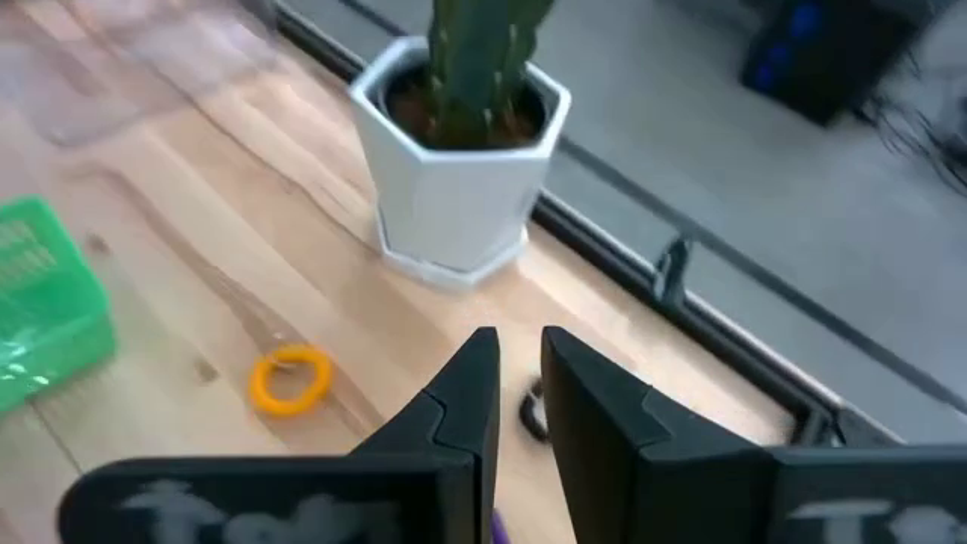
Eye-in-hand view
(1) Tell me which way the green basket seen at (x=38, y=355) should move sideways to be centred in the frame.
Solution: Right
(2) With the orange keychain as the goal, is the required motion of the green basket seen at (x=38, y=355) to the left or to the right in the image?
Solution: Right
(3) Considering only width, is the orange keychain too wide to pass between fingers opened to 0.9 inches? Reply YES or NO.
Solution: YES
